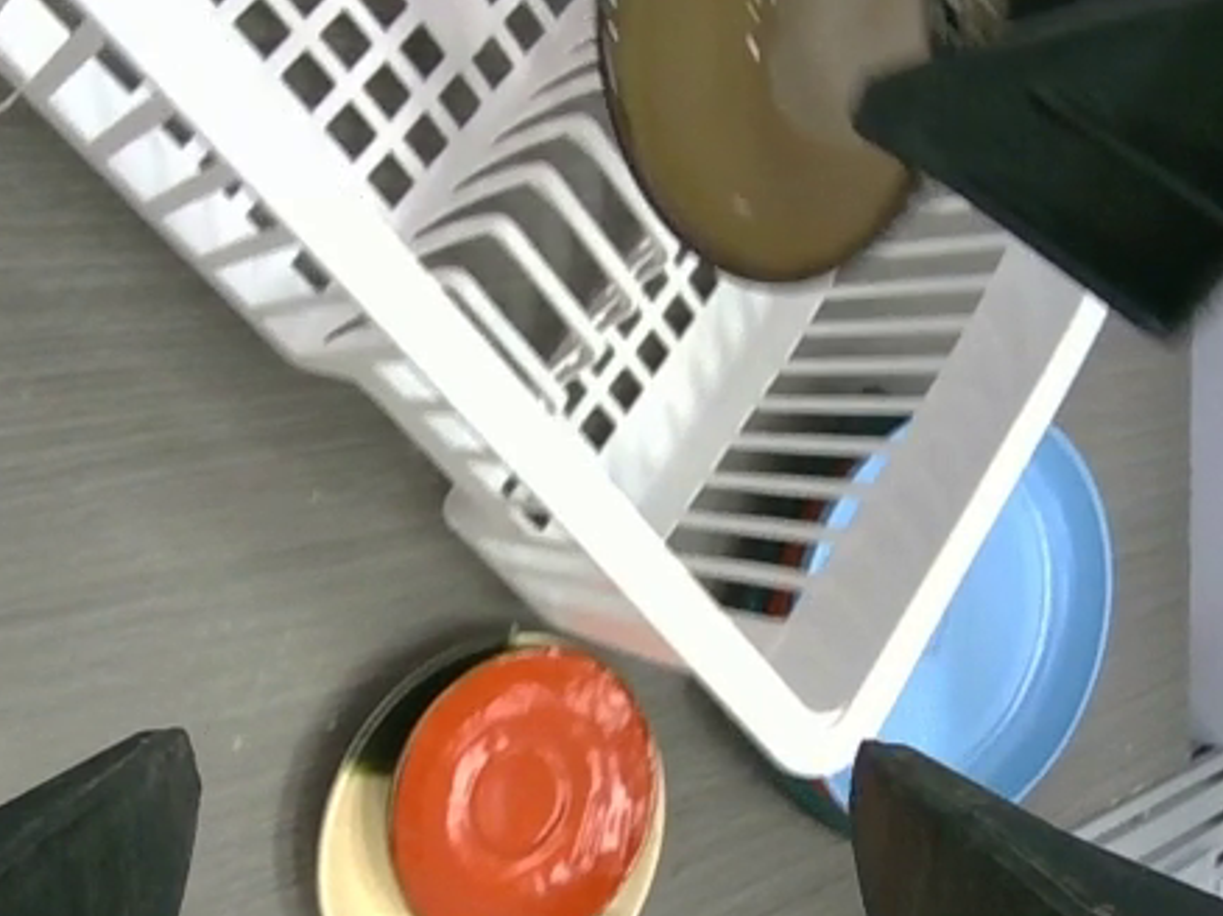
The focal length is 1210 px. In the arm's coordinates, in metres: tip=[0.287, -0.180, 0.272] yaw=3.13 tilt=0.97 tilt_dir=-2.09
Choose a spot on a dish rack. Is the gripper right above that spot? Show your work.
Dish rack: at (319, 85)
Where the gripper would land: (23, 623)
Offset right in the image ≈ 0.089 m
Offset up in the image ≈ 0.168 m
Image right, in the arm's axes = (cos(yaw), sin(yaw)) = (cos(3.13), sin(3.13)) = (-1.000, 0.012)
Image up, in the arm's axes = (-sin(yaw), cos(yaw)) = (-0.012, -1.000)
Move = offset right × image right + offset up × image up = 0.089 × (-1.000, 0.012) + 0.168 × (-0.012, -1.000) = (-0.091, -0.167) m
Target = tip + move = (0.287, -0.180) + (-0.091, -0.167) = (0.196, -0.347) m
Length of the move = √((-0.091)² + (-0.167)²) = 0.190 m
Lined up (within 0.02 m)? 0.190 ≥ 0.02, so no
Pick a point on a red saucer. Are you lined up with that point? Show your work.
Red saucer: at (526, 788)
Where the gripper would land: (23, 623)
Offset right in the image ≈ 0.172 m
Offset up in the image ≈ -0.069 m
Image right, in the arm's axes = (cos(yaw), sin(yaw)) = (cos(3.13), sin(3.13)) = (-1.000, 0.012)
Image up, in the arm's axes = (-sin(yaw), cos(yaw)) = (-0.012, -1.000)
Move = offset right × image right + offset up × image up = 0.172 × (-1.000, 0.012) + (-0.069) × (-0.012, -1.000) = (-0.171, 0.071) m
Target = tip + move = (0.287, -0.180) + (-0.171, 0.071) = (0.116, -0.109) m
Length of the move = √((-0.171)² + 0.071²) = 0.185 m
Lined up (within 0.02 m)? 0.185 ≥ 0.02, so no
